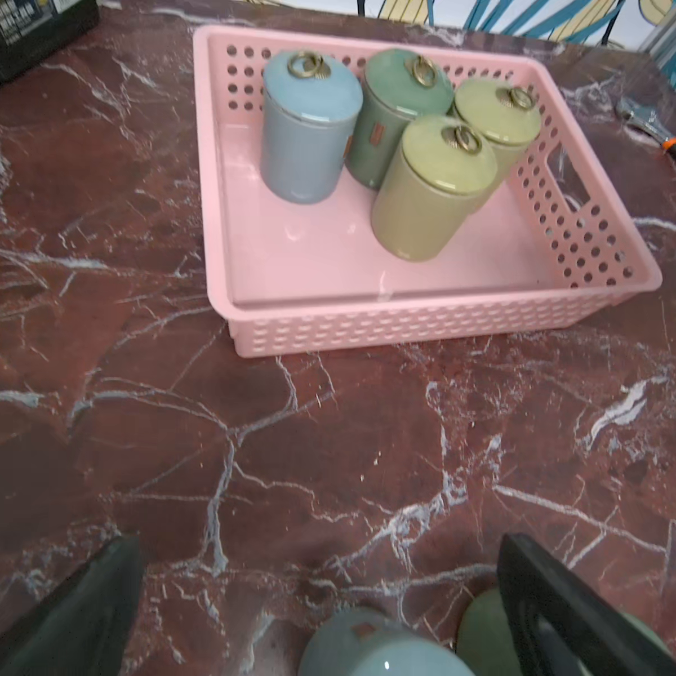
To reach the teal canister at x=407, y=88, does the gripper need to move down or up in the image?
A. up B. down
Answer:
A
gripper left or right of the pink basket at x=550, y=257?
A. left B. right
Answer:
A
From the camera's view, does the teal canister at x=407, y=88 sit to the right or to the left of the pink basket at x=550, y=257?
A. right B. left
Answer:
B
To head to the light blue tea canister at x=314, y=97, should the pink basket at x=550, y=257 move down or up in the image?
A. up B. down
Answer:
A
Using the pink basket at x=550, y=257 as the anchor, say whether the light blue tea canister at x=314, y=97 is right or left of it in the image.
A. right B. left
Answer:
B
